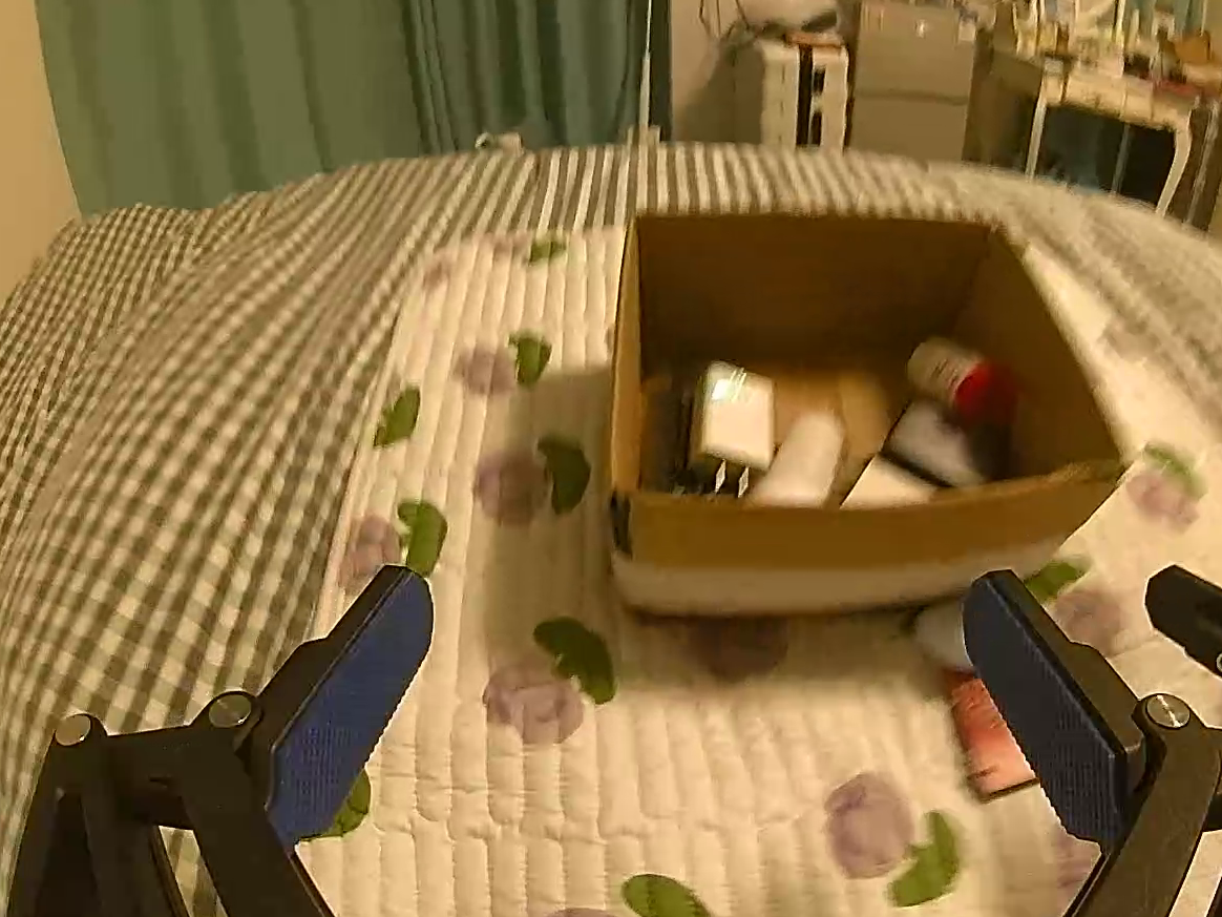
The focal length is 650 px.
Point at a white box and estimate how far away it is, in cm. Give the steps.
Location: (739, 410)
Edges: (696, 410), (774, 424)
Size in the image = sqrt((774 - 696)^2 + (424 - 410)^2) = 79 px
Physical size ≈ 4.2 cm
Distance from the camera = focal length * physical size / size in the image = 650 * 4.2 / 79 = 34.6 cm
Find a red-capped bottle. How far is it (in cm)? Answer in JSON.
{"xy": [963, 378], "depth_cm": 33.1}
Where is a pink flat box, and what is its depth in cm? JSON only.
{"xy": [985, 732], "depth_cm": 24.1}
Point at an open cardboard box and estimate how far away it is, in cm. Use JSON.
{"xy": [868, 535], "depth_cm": 22.9}
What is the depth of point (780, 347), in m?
0.409
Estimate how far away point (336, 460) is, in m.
0.317
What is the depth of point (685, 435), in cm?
34.6
